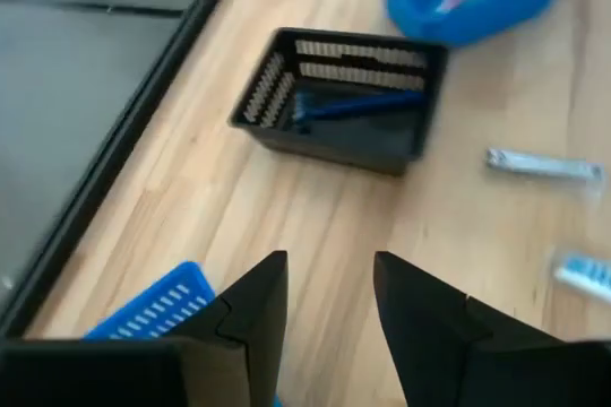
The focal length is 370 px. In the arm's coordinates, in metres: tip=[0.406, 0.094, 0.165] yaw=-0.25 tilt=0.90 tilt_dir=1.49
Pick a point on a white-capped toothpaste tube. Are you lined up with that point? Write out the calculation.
White-capped toothpaste tube: at (592, 275)
Spot straight below the gripper: (366, 355)
Error right in the image ≈ 0.148 m
Error up in the image ≈ 0.041 m
Image right, in the arm's axes = (cos(yaw), sin(yaw)) = (cos(-0.25), sin(-0.25)) = (0.969, -0.247)
Image up, in the arm's axes = (-sin(yaw), cos(yaw)) = (0.247, 0.969)
Move = error right * image right + error up * image up = 0.148 * (0.969, -0.247) + 0.041 * (0.247, 0.969) = (0.154, 0.003) m
Goal = tip + move = (0.406, 0.094) + (0.154, 0.003) = (0.560, 0.097) m
Distance to move = sqrt(0.154^2 + 0.003^2) = 0.154 m
Lined up (within 0.02 m)? 0.154 >= 0.02, so no
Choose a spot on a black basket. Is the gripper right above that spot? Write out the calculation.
Black basket: at (337, 66)
Spot straight below the gripper: (366, 355)
Error right in the image ≈ -0.002 m
Error up in the image ≈ 0.242 m
Image right, in the arm's axes = (cos(yaw), sin(yaw)) = (cos(-0.25), sin(-0.25)) = (0.969, -0.247)
Image up, in the arm's axes = (-sin(yaw), cos(yaw)) = (0.247, 0.969)
Move = error right * image right + error up * image up = -0.002 * (0.969, -0.247) + 0.242 * (0.247, 0.969) = (0.058, 0.235) m
Goal = tip + move = (0.406, 0.094) + (0.058, 0.235) = (0.464, 0.329) m
Distance to move = sqrt(0.058^2 + 0.235^2) = 0.242 m
Lined up (within 0.02 m)? 0.242 >= 0.02, so no
